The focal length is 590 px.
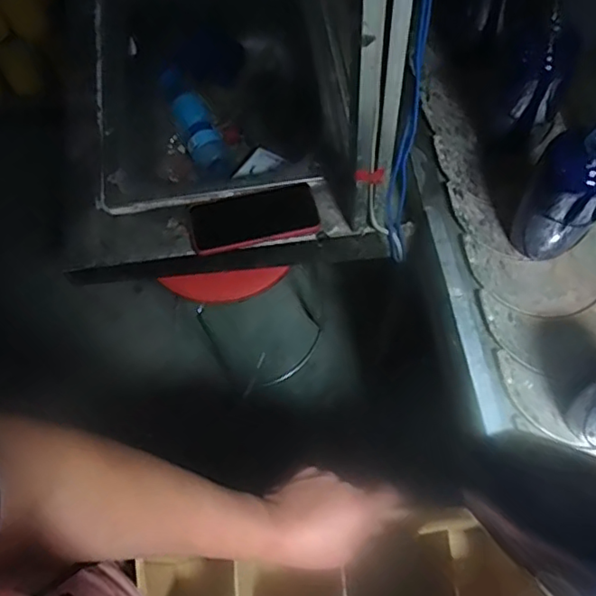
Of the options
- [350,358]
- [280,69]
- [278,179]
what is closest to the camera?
[278,179]

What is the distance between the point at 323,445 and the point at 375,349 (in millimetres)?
249

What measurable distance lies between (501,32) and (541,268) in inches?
12.76

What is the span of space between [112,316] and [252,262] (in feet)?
2.48

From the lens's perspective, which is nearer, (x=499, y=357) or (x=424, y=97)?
(x=499, y=357)

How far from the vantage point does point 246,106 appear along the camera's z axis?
1.05 metres

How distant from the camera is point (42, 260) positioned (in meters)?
1.37

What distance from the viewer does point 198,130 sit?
3.128 feet

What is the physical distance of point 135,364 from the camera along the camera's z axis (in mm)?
1434

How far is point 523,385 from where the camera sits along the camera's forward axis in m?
0.67

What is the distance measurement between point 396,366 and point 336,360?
143 millimetres

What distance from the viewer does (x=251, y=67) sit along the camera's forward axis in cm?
109.2

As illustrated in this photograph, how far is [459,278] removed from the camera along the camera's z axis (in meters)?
0.71

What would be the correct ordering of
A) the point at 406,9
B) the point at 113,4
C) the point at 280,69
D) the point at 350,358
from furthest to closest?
the point at 350,358 → the point at 280,69 → the point at 113,4 → the point at 406,9

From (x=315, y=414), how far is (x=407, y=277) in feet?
1.24

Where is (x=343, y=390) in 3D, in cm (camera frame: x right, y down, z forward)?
(10.5, 21.5, 136.2)

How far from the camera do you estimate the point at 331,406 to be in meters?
1.36

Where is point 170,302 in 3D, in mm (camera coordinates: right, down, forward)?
(-320, 11, 1470)

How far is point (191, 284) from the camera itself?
0.98 meters

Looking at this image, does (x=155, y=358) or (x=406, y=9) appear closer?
(x=406, y=9)

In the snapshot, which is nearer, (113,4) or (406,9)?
(406,9)

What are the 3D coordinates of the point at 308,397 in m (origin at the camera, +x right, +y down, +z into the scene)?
(0.024, 0.234, 1.378)

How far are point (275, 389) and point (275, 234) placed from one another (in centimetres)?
68.5
